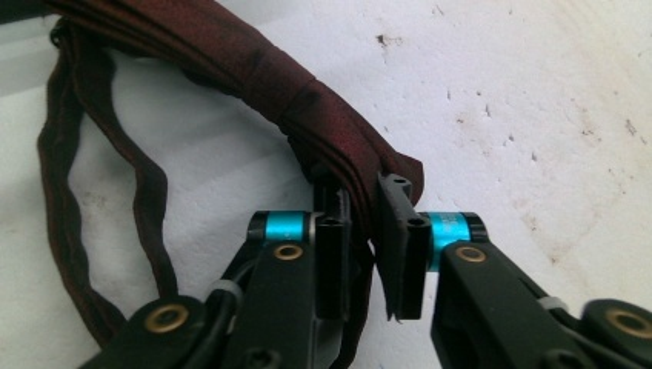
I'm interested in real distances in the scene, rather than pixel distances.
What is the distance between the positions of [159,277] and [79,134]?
0.048 meters

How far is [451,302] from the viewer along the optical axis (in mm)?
63

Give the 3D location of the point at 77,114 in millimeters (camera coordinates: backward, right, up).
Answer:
(-92, -69, 19)

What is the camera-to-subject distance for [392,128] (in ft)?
0.450

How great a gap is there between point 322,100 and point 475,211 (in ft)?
0.277

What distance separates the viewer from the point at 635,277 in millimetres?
151

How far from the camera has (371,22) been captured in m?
0.150

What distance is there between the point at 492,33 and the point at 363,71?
0.082 meters

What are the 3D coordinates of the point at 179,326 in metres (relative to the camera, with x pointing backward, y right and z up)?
(-0.051, -0.023, -0.022)

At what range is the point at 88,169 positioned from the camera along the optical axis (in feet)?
0.336

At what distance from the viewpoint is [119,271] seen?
0.097 metres

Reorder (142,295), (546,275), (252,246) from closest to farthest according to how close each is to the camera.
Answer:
(252,246), (142,295), (546,275)

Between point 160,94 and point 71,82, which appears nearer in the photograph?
point 71,82

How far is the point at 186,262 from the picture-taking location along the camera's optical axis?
103 mm

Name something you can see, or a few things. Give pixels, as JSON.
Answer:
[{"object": "dark red bow tie", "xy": [254, 73]}]

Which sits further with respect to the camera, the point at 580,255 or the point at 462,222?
the point at 580,255

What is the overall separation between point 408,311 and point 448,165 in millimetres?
78

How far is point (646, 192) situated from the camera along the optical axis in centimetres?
16.8
